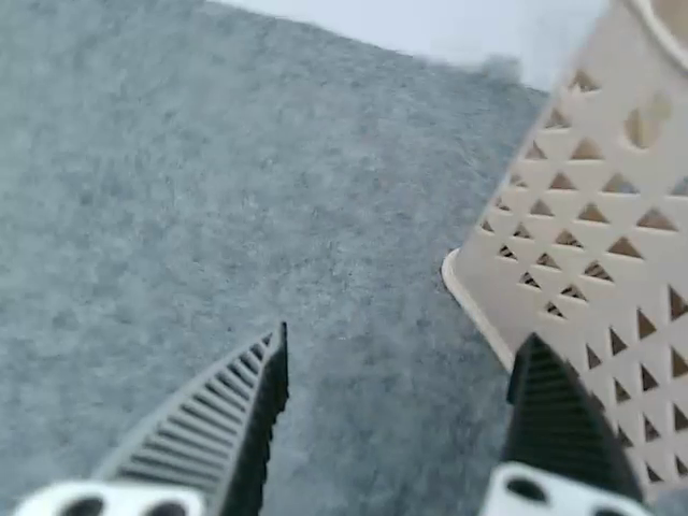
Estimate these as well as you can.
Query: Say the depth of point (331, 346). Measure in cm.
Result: 24 cm
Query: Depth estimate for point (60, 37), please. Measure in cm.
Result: 30 cm
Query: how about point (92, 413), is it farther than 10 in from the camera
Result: No
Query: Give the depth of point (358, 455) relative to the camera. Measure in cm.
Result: 22 cm
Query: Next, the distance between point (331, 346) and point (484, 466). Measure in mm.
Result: 88 mm
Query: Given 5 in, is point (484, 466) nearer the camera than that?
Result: No
